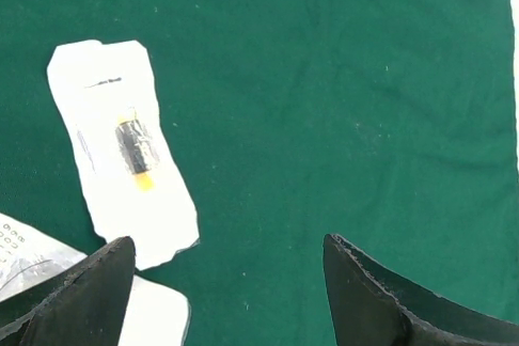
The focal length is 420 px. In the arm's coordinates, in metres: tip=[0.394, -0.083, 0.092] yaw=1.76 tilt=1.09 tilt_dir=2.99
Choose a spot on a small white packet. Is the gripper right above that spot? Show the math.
Small white packet: pixel (135, 191)
Spot straight below the gripper: (155, 240)
Offset right in the picture ≈ -0.012 m
Offset up in the picture ≈ 0.025 m
Picture right, in the arm's axes = (cos(yaw), sin(yaw)) = (cos(1.76), sin(1.76)) = (-0.188, 0.982)
Picture up, in the arm's axes = (-sin(yaw), cos(yaw)) = (-0.982, -0.188)
Move = offset right × picture right + offset up × picture up = -0.012 × (-0.188, 0.982) + 0.025 × (-0.982, -0.188) = (-0.022, -0.016) m
Target = tip + move = (0.394, -0.083) + (-0.022, -0.016) = (0.372, -0.099) m
Length of the move = √((-0.022)² + (-0.016)²) = 0.027 m
Lined up (within 0.02 m)? 0.027 ≥ 0.02, so no
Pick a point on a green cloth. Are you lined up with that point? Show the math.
Green cloth: pixel (332, 51)
Spot straight below the gripper: (155, 240)
Offset right in the picture ≈ 0.129 m
Offset up in the picture ≈ 0.134 m
Picture right, in the arm's axes = (cos(yaw), sin(yaw)) = (cos(1.76), sin(1.76)) = (-0.188, 0.982)
Picture up, in the arm's axes = (-sin(yaw), cos(yaw)) = (-0.982, -0.188)
Move = offset right × picture right + offset up × picture up = 0.129 × (-0.188, 0.982) + 0.134 × (-0.982, -0.188) = (-0.156, 0.101) m
Target = tip + move = (0.394, -0.083) + (-0.156, 0.101) = (0.238, 0.018) m
Length of the move = √((-0.156)² + 0.101²) = 0.186 m
Lined up (within 0.02 m)? 0.186 ≥ 0.02, so no
